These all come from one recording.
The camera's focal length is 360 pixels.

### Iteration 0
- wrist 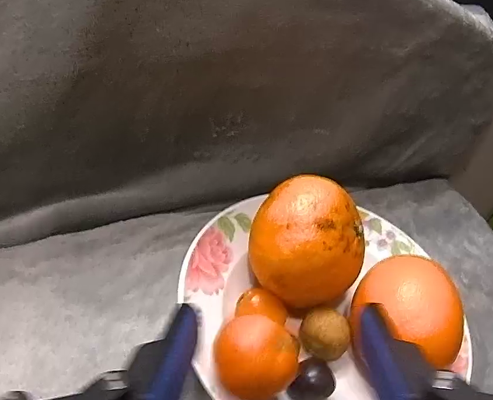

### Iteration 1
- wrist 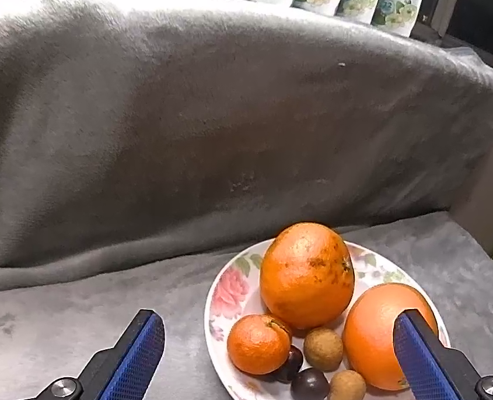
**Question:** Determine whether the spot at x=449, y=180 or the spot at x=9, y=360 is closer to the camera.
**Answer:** The spot at x=9, y=360.

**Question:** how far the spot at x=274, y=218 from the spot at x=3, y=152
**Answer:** 9.0 in.

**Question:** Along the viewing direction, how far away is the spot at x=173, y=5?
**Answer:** 7.6 in.

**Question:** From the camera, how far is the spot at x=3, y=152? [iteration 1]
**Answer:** 7.6 in.

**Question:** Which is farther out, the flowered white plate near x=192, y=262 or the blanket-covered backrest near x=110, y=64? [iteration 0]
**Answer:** The flowered white plate.

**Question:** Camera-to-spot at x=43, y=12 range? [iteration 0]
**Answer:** 4.9 in.

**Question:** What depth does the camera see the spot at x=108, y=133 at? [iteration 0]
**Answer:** 7.5 in.

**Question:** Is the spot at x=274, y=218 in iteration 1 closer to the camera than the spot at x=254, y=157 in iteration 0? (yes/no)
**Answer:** No.

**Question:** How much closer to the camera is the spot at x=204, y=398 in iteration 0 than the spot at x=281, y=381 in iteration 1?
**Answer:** 2.1 in.

